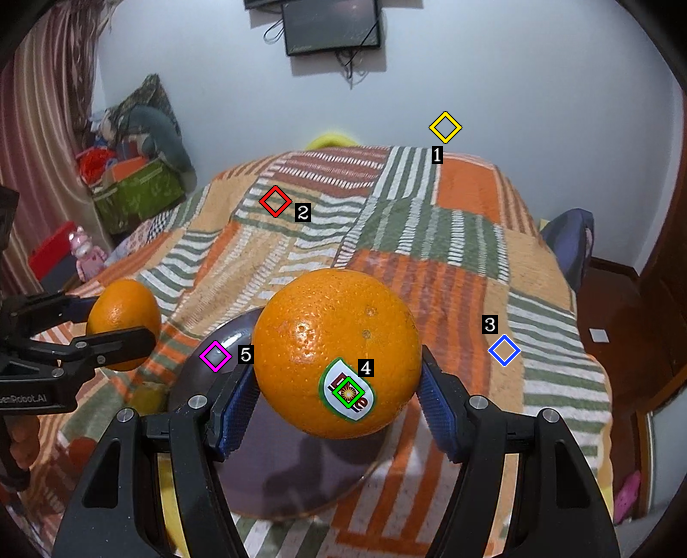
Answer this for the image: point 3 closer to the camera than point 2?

Yes.

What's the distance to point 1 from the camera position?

912 mm.

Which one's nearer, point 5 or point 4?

Point 4.

